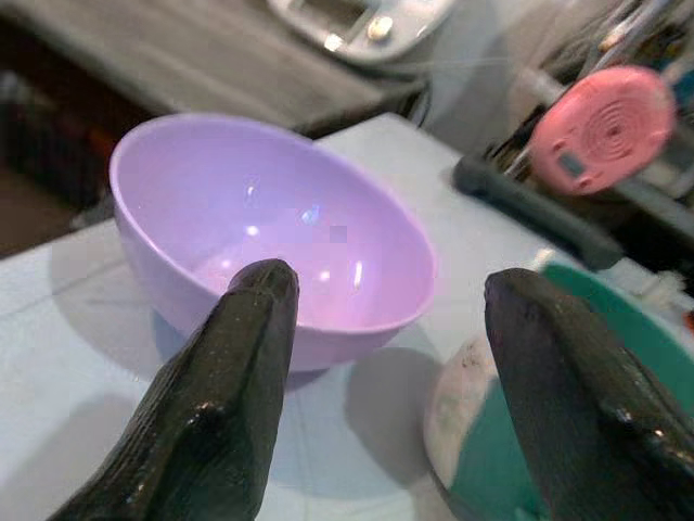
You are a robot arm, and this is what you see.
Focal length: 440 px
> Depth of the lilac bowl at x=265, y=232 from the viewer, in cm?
Approximately 25.0 cm
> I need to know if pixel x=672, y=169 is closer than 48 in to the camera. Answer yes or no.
Yes
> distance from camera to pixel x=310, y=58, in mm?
Approximately 627 mm
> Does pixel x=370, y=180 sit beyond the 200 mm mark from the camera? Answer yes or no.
Yes
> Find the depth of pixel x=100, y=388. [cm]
Approximately 16.1 cm
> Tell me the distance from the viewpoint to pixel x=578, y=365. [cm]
Approximately 6.3 cm
